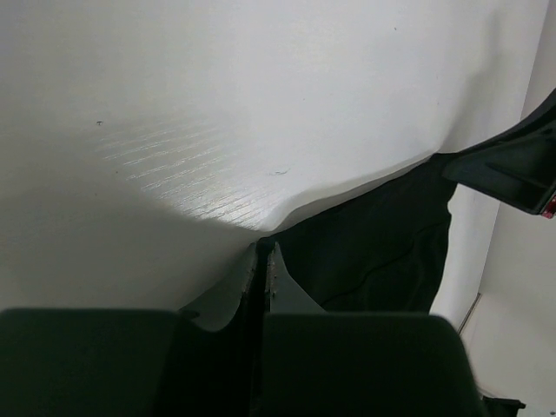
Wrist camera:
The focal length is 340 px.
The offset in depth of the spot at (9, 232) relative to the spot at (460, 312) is -0.56 m.
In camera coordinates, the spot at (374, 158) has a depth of 0.22 m.
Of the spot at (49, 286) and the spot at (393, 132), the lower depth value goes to the spot at (49, 286).
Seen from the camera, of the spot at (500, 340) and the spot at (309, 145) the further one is the spot at (500, 340).
